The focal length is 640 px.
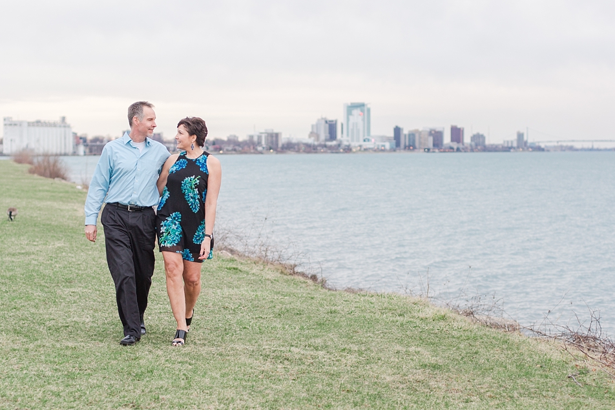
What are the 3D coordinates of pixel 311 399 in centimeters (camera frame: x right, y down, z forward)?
(3, 145, 482)

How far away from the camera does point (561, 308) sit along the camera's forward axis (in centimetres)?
1373

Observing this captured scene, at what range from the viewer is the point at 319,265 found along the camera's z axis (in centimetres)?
1712

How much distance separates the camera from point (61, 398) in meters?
4.62

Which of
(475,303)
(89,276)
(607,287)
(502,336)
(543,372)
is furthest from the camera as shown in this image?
(607,287)

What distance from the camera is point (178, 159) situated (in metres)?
5.77

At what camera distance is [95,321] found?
690 cm

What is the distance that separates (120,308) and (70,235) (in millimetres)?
8711

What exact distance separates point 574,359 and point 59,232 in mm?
11487

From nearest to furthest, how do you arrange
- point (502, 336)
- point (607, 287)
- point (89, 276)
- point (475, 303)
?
point (502, 336), point (89, 276), point (475, 303), point (607, 287)

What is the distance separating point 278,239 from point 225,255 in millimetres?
9328

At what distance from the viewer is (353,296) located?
9.46 metres

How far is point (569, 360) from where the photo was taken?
615cm

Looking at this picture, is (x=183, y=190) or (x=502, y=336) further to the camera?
(x=502, y=336)

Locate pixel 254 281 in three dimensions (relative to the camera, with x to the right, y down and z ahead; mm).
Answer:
(-850, 1210, 10212)

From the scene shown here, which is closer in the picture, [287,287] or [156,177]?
[156,177]

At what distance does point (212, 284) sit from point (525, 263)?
13.1 m

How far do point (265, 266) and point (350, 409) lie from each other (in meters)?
7.79

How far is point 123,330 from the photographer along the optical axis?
652cm

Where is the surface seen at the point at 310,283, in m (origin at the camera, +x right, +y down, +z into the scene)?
(0.05, 1.38, 11.32)

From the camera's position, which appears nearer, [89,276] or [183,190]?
[183,190]

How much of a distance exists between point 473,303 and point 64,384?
32.5ft

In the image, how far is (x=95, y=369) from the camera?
5250mm
